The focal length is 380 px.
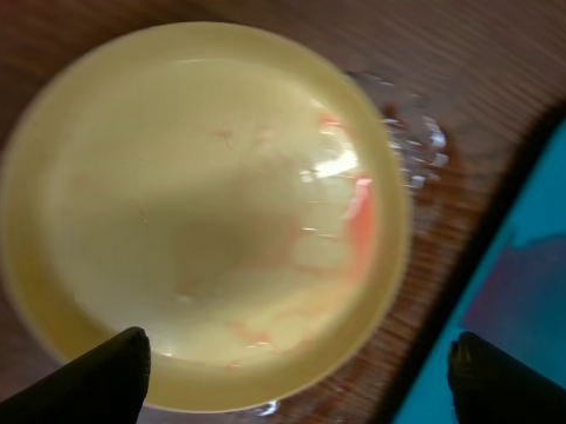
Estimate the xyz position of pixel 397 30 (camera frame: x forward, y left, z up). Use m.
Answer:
(0.199, -0.061, 0.096)

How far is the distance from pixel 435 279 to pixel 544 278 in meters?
0.07

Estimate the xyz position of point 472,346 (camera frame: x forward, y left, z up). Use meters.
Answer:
(0.083, -0.042, -0.030)

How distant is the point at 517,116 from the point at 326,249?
0.14 meters

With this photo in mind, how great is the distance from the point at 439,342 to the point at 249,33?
20.7 centimetres

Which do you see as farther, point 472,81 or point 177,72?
point 472,81

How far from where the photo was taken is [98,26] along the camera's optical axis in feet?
0.60

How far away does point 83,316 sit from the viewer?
19.6 cm

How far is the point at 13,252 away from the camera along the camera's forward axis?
177mm

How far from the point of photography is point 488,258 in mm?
226

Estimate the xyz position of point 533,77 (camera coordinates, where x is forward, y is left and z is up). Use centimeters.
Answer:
(21.1, -14.4, 7.7)

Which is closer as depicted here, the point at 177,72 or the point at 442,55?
the point at 177,72

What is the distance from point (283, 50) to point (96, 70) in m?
0.08

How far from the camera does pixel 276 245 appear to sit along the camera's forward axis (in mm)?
210

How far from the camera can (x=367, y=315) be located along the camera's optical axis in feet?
0.67

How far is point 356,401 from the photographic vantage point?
0.785ft

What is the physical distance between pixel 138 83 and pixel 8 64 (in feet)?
0.21

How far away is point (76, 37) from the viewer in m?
0.18

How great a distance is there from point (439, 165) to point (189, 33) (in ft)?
0.48

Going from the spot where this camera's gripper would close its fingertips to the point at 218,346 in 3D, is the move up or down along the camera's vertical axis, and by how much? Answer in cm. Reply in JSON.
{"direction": "down", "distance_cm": 4.0}

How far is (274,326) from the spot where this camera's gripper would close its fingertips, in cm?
12.3

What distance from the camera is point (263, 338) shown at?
214 millimetres

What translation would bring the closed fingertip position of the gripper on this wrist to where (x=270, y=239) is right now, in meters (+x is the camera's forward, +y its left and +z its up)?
(0.115, 0.010, 0.019)

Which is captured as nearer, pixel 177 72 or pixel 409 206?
pixel 177 72

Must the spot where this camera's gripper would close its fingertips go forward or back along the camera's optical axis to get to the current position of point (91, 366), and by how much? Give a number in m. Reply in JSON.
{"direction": "back", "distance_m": 0.022}
